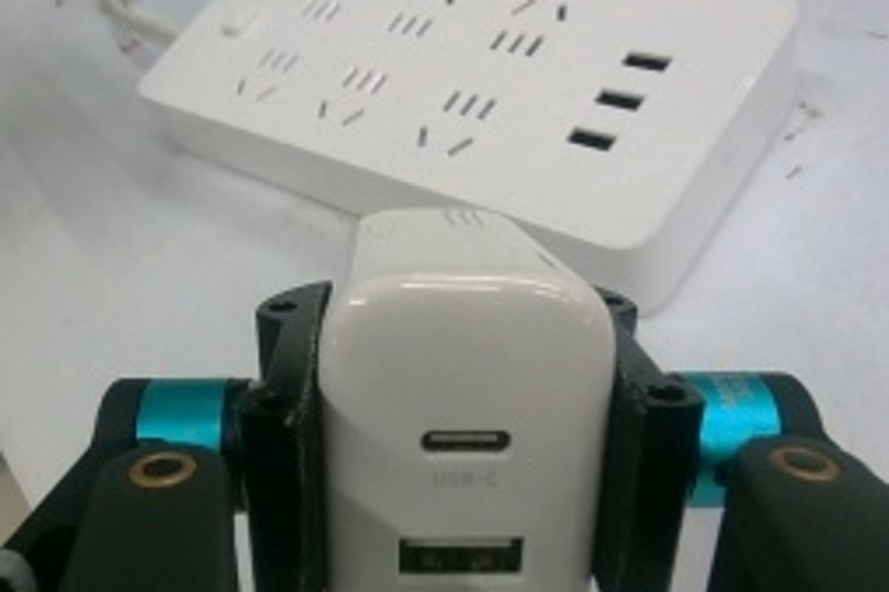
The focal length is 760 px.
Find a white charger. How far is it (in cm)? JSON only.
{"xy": [467, 331], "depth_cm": 8.5}
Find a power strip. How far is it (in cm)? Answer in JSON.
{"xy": [565, 99], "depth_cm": 20.4}
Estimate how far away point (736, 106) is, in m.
0.18
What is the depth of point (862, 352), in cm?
17.3
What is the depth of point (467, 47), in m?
0.23
